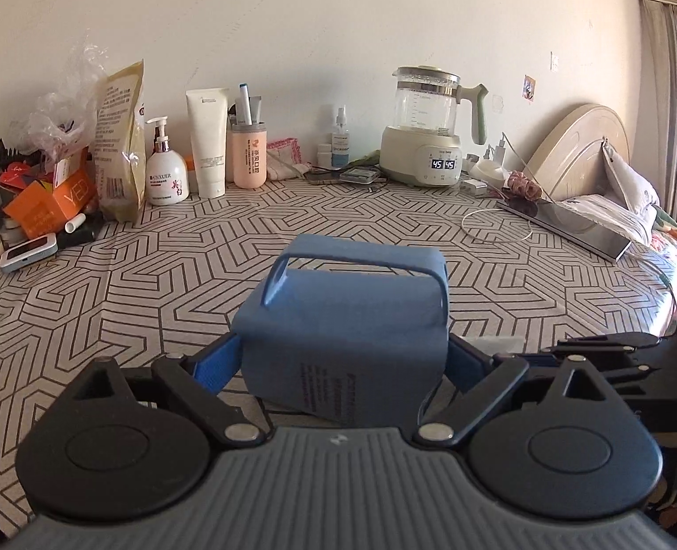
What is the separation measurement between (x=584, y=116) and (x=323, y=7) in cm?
117.4

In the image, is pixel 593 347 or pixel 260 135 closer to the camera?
pixel 593 347

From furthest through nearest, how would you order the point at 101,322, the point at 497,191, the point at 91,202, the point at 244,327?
the point at 497,191 > the point at 91,202 > the point at 101,322 > the point at 244,327

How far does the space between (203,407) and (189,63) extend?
63.2cm

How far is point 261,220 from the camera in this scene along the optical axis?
0.427m

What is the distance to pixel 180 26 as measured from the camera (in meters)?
0.424

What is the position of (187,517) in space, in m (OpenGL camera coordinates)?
(-0.024, -0.039, -0.038)

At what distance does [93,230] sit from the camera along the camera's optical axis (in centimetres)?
35.5

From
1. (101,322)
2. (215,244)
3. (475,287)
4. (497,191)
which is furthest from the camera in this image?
(497,191)

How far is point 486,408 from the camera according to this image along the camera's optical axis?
0.216ft

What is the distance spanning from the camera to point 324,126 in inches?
25.84

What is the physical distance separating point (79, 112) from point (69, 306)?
30.8 centimetres

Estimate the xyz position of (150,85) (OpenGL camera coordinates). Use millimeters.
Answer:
(-347, 343, -460)

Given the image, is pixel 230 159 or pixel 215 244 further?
pixel 230 159

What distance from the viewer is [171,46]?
1.438 ft

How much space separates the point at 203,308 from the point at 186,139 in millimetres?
428

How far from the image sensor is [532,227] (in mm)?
462

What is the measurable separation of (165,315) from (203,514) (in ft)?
0.786

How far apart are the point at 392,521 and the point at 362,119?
75.3 cm

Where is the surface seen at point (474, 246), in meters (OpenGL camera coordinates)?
(0.170, 0.034, -0.387)

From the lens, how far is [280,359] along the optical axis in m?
0.144

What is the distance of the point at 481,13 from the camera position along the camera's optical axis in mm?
658

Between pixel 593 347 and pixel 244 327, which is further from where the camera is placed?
pixel 593 347
